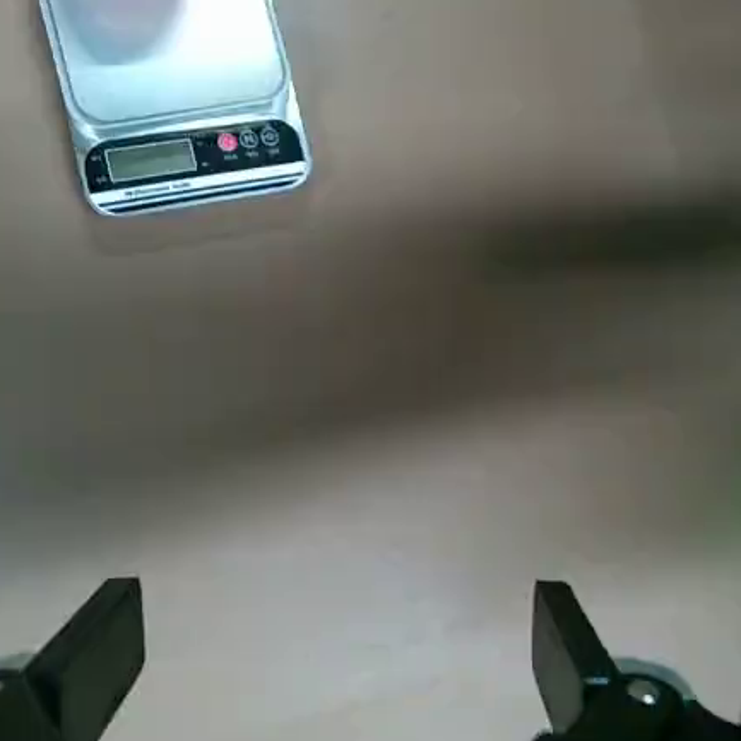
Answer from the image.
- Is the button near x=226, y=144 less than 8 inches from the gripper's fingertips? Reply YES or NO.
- NO
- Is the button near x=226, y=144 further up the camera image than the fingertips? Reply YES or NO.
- YES
